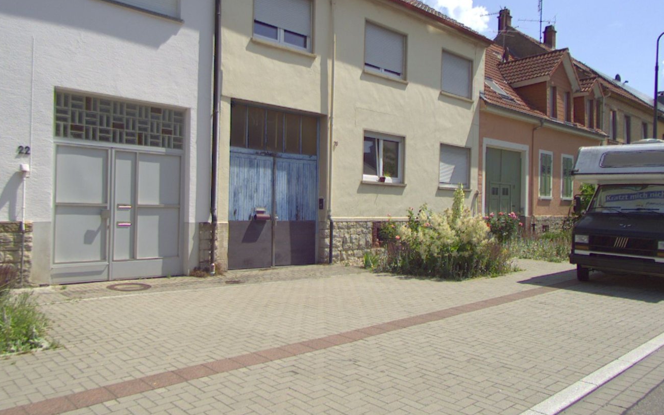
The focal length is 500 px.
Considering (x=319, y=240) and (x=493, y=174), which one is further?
(x=493, y=174)

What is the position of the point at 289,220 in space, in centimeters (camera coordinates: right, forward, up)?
(-103, 1196, -30)

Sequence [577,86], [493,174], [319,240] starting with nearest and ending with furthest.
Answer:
1. [319,240]
2. [493,174]
3. [577,86]

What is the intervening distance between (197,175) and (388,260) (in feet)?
15.2

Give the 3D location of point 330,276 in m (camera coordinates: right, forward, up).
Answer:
(-0.05, 10.24, -1.35)

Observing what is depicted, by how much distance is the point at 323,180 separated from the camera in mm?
12581

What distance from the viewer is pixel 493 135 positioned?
59.7 feet

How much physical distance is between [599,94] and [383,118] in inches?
606

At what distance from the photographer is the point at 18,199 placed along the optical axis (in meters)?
7.63

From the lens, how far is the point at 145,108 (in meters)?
9.40

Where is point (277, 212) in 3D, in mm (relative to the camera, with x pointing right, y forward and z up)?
(-1273, 11747, -117)

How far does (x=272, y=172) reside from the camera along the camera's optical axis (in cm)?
1163

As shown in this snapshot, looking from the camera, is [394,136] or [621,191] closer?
[621,191]

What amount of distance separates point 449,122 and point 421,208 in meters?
4.17

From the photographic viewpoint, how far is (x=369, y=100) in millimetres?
13573

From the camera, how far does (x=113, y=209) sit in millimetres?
8942

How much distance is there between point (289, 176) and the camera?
39.4 feet

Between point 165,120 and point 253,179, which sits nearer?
point 165,120

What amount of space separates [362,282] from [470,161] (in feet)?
30.2

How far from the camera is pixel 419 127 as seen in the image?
15.1 m

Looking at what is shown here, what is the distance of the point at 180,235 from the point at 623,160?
8.73 metres

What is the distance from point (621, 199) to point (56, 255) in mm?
10766

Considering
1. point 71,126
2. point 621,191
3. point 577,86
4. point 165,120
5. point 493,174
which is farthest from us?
point 577,86
